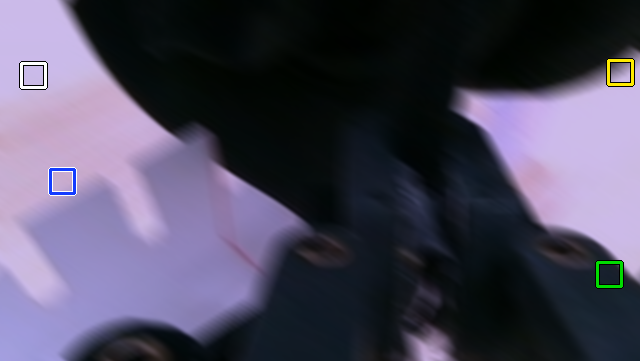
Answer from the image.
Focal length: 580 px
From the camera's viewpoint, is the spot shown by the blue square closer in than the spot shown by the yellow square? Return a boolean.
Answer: true
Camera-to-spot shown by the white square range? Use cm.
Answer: approx. 35.3 centimeters
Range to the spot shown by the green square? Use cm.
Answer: approx. 6.8 centimeters
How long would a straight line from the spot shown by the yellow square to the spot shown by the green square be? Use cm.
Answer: approx. 33.6 centimeters
